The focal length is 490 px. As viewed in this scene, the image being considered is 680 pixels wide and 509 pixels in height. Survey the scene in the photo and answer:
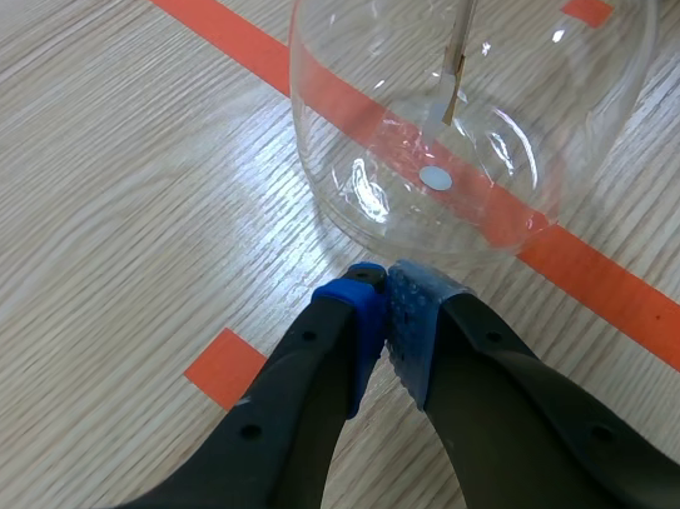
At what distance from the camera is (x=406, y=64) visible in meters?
0.20

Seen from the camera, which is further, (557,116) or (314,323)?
(557,116)

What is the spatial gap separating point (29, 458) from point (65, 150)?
0.12 metres

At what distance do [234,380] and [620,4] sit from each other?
22.5 cm

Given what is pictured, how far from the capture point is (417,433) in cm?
14.2

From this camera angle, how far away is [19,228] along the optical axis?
0.18m

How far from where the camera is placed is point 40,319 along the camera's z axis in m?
0.17

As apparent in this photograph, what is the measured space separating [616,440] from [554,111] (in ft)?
0.52

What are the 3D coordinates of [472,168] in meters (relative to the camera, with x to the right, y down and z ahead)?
(0.049, -0.032, 0.181)

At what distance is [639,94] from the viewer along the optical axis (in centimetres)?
19.2

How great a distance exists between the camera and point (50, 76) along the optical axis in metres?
0.21

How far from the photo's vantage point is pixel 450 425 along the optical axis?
100mm

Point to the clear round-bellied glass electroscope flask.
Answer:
(470, 104)

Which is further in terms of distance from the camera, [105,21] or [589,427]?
[105,21]

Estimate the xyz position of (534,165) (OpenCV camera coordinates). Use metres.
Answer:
(0.071, -0.033, 0.180)

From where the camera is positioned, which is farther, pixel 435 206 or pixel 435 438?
pixel 435 206

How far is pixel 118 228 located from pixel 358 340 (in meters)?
0.11

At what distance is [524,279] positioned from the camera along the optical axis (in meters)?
0.16
